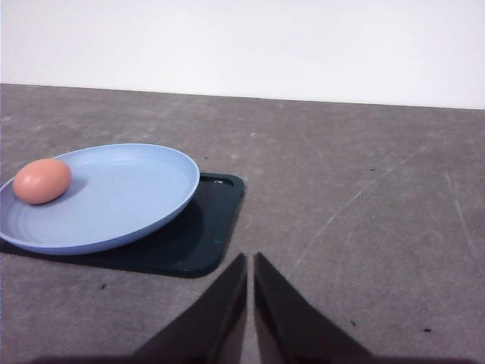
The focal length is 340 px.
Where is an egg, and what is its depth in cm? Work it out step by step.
Location: (42, 180)
Endpoints: (35, 160), (49, 201)
Apparent span = sqrt((49 - 35)**2 + (201 - 160)**2) = 43 px
True span ~ 4.5 cm
Distance = focal length * true span / apparent span = 340 * 4.5 / 43 = 35.6 cm
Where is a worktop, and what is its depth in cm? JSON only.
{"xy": [364, 227], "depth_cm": 35.2}
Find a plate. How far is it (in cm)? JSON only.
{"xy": [114, 202], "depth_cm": 36.6}
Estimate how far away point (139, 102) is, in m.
0.683
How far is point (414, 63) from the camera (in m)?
0.655
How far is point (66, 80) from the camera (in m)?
0.761
